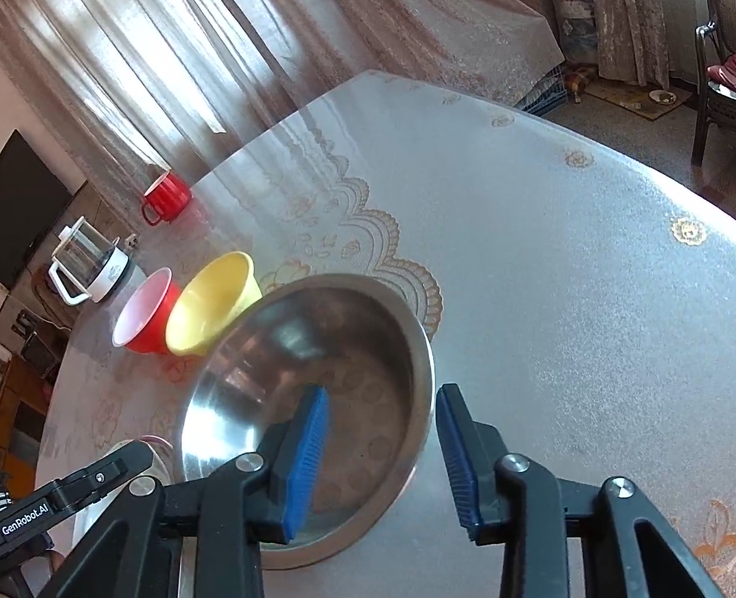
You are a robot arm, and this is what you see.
real distance the surface at [217, 150] to the steel bowl at pixel [299, 357] (metres):
1.79
depth of the surface at [628, 148] (metres):
1.26
the surface at [463, 545]-to-steel bowl at pixel [299, 357] depth gap (metres):
0.10
Distance (the surface at [676, 240], the yellow bowl at pixel [209, 303]) (metres):
0.42
